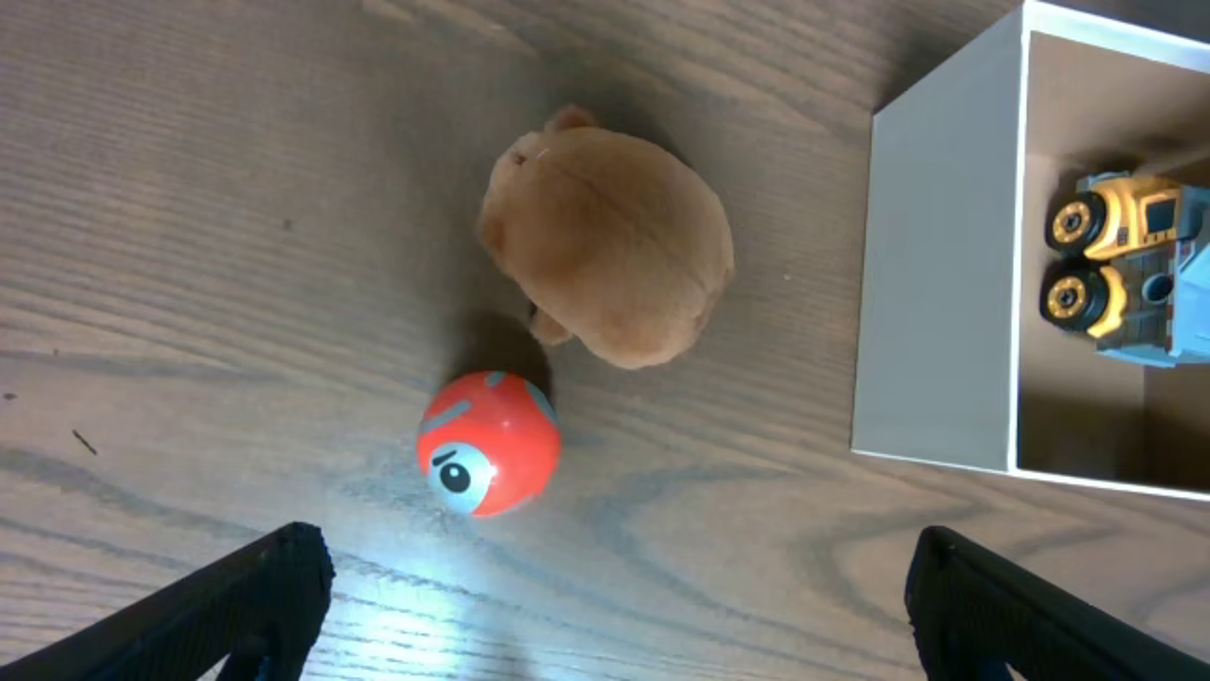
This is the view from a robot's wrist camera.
Viewed from the camera, which direction does the wheeled yellow truck move if it trades places with the orange ball: right or left? Left
After the eye and the wheeled yellow truck trade places, the eye ends up on which side of where it started in the image, right or left? Right
If both were equally far from the lens, would the eye block more of the view behind it than the brown plush toy? No
